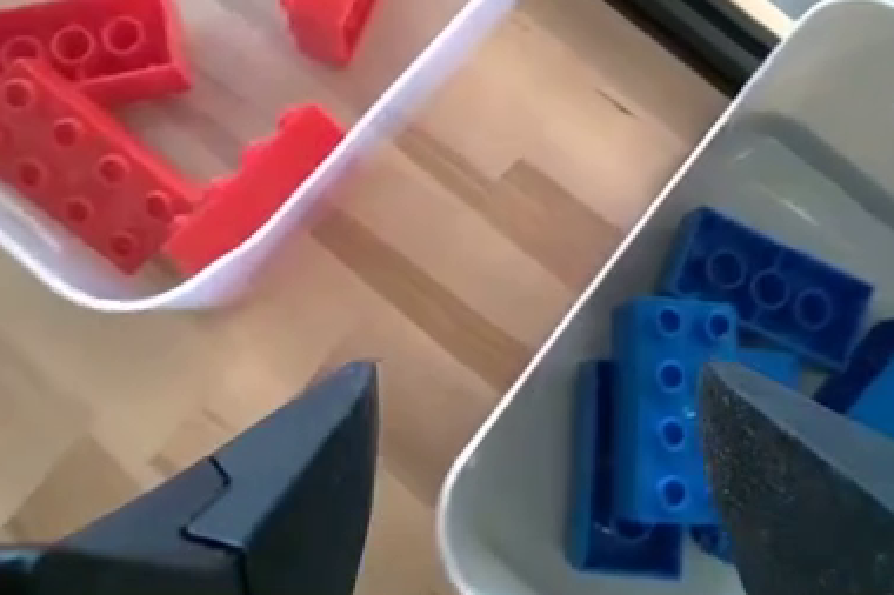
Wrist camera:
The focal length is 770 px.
Q: Measuring each object's horizontal distance from the right edge of the image, which is farther, the small blue plastic brick @ column 801, row 302 or the red block @ column 107, row 34?
A: the red block
Q: Would you be wrong to say the red block @ column 107, row 34 is in neither the centre nor the right of the picture?
A: no
Q: If this photo were flipped upside down, would the red block @ column 107, row 34 appear above the small blue plastic brick @ column 801, row 302?
A: no
Q: Suppose a robot drags the small blue plastic brick @ column 801, row 302 a little to the right. Relative to the image, is that toward the centre or away from the centre?
A: away from the centre
